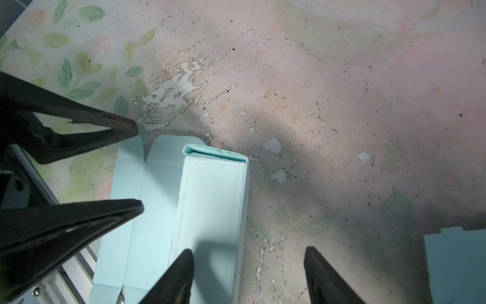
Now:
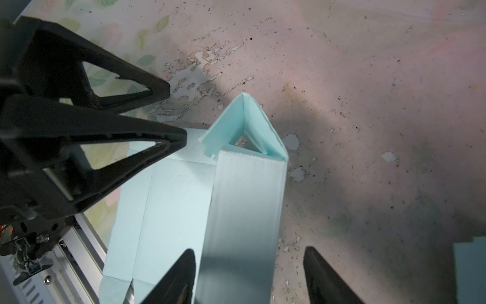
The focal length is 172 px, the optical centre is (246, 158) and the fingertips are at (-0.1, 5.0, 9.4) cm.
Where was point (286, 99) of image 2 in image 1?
[267, 105]
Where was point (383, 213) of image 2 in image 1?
[360, 209]
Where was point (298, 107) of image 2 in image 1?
[279, 112]
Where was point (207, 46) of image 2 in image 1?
[192, 57]
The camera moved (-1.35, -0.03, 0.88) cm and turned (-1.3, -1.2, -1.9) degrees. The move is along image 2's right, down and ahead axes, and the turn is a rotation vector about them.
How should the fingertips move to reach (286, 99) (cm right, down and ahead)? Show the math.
In image 1: (267, 105)
Lens distortion: small
Without the rotation = (267, 105) rotated by (1.3, 1.2, 1.9) degrees = (273, 101)
Parallax in x = 273 - 286 = -13 px
Pixels from centre = 273 - 246 = 27 px
Depth = (focal length × move right - pixels from centre × move ahead) / parallax = (172 × (-1.35) - 27 × 0.88) / (-13) = (-232.2 - 23.76) / (-13) = -255.96 / (-13) = 19.7 cm
Right of the camera ≈ 4.5 cm
Down from the camera ≈ -6.4 cm
Offset = (right, down, depth) - fingertips = (4.5, -6.4, 19.7) - (-0.1, 5.0, 9.4) = (4.6, -11.4, 10.3) cm
Would the fingertips close on that exact spot? no
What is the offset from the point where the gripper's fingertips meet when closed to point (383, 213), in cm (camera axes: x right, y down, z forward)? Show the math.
In image 1: (360, 209)
Lens distortion: small
Without the rotation = (360, 209) rotated by (1.3, 1.2, 1.9) degrees = (363, 209)
Parallax in x = 363 - 383 = -20 px
Pixels from centre = 363 - 246 = 117 px
Depth = (focal length × move right - pixels from centre × move ahead) / parallax = (172 × (-1.35) - 117 × 0.88) / (-20) = (-232.2 - 102.96) / (-20) = -335.16 / (-20) = 16.8 cm
Right of the camera ≈ 13.3 cm
Down from the camera ≈ 4.9 cm
Offset = (right, down, depth) - fingertips = (13.3, 4.9, 16.8) - (-0.1, 5.0, 9.4) = (13.4, -0.1, 7.4) cm
Would the fingertips close on that exact spot? no
